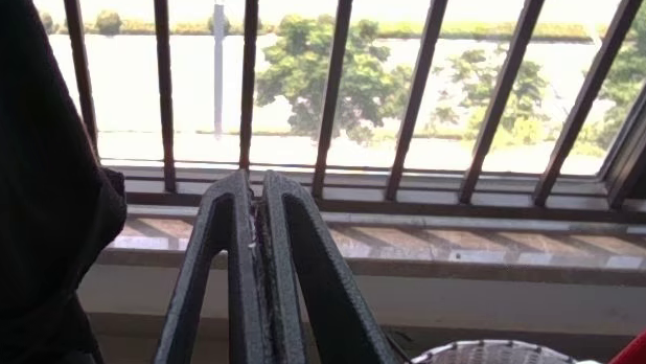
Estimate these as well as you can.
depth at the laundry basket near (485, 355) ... 1.01 m
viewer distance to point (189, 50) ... 1.05 m
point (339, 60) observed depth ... 1.06 m
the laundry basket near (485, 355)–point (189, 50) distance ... 0.63 m
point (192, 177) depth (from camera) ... 1.21 m
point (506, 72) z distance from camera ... 1.09 m
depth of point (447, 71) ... 1.11 m
